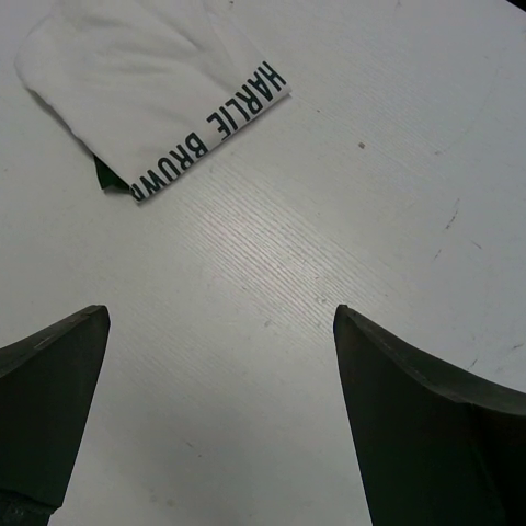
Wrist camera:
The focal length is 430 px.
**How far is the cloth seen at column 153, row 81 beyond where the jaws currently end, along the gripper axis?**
31.3cm

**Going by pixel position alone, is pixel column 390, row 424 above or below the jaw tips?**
below

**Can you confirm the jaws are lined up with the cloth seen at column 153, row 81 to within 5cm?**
no

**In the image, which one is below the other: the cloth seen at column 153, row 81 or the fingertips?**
the fingertips

